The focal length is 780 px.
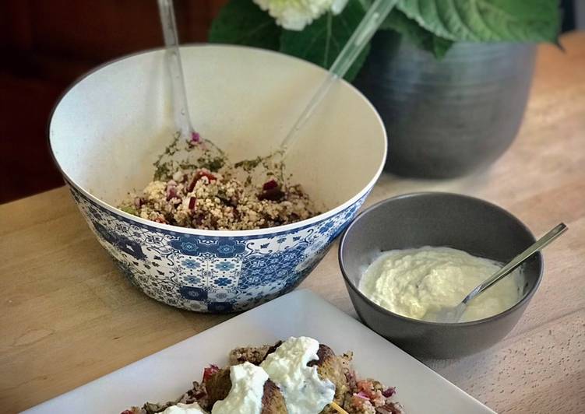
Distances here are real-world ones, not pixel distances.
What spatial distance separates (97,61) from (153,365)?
1.21 m

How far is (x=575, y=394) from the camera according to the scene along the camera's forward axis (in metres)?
0.74

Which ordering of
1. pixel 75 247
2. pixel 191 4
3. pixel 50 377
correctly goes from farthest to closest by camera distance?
pixel 191 4 > pixel 75 247 > pixel 50 377

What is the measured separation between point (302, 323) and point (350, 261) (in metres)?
0.08

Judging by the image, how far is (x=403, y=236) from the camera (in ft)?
2.80

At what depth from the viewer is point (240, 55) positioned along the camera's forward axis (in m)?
0.97

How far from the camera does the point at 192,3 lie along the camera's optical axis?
162cm

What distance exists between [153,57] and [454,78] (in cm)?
37

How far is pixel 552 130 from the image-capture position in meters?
1.15

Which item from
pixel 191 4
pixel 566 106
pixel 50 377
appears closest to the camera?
pixel 50 377

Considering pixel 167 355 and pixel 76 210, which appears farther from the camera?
pixel 76 210

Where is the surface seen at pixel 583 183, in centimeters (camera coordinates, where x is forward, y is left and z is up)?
(104, -39, 3)

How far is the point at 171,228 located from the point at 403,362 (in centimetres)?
25

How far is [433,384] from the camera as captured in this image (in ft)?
2.31

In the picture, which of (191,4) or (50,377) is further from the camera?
(191,4)

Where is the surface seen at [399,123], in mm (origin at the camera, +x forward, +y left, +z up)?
(1004, -139, 108)

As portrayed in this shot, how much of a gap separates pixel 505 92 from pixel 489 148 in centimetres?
8

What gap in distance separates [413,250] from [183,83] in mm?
352

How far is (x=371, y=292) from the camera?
2.58ft

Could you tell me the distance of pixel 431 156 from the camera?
1.02 m

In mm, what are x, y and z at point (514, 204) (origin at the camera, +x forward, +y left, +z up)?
(1006, -288, 4)

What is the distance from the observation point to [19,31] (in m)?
1.80

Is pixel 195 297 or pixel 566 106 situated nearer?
pixel 195 297
